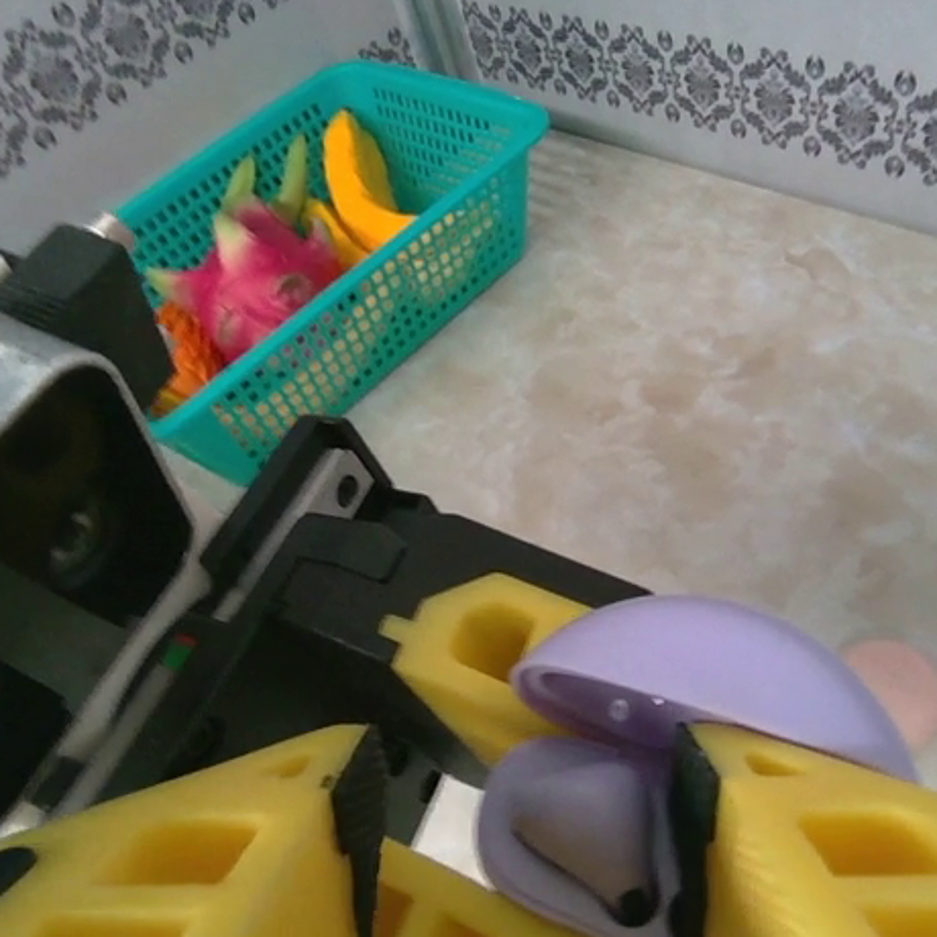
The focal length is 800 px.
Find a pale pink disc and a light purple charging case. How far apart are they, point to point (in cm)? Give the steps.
Pale pink disc: pixel (893, 683), depth ≈ 34.4 cm
Light purple charging case: pixel (730, 669), depth ≈ 8.7 cm
Difference in the image plane ≈ 15.4 cm
Depth difference = 34.4 − 8.7 = 25.7 cm
Distance = √(difference in the image plane² + depth difference²) = √(15.4² + 25.7²) = 30.0 cm
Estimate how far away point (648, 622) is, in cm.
9.1
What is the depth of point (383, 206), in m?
0.62
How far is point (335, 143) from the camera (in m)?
0.64
